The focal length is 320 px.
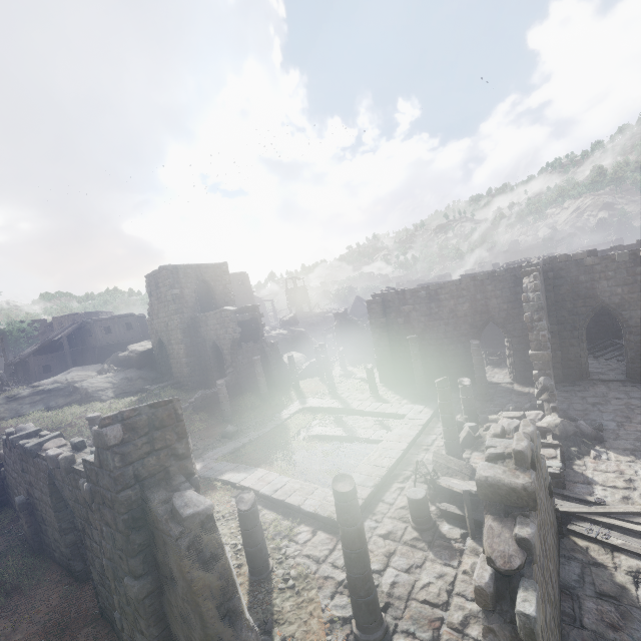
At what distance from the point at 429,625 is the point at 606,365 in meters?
19.9

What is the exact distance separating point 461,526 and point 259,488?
7.20 m

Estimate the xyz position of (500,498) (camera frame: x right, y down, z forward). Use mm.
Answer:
(2651, 2622, 4727)

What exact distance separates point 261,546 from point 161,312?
78.7 feet

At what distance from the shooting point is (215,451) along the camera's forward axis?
1708 cm

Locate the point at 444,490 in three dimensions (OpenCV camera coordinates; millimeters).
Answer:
(4185, 5744, 10844)

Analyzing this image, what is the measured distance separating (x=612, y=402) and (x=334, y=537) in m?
14.2

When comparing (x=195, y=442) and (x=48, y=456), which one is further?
(x=195, y=442)

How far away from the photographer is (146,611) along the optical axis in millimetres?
5172

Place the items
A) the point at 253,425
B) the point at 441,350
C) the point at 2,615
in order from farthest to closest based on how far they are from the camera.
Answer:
the point at 441,350 > the point at 253,425 > the point at 2,615

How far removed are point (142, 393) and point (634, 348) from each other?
33415 mm

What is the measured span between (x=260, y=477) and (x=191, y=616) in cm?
889

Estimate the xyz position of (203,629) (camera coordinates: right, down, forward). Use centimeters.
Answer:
(-169, 447, 464)

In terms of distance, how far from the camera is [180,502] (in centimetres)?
506

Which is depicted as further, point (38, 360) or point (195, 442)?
point (38, 360)

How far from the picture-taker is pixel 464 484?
9891 mm

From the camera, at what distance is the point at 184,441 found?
19.6 feet

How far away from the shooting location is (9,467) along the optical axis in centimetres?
1217

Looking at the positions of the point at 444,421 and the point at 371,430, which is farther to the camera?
the point at 371,430

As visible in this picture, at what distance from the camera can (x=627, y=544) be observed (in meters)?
7.50

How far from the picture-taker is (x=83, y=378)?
2822 cm

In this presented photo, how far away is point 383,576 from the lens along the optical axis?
8.12 m

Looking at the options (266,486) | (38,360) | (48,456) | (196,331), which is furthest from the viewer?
(38,360)
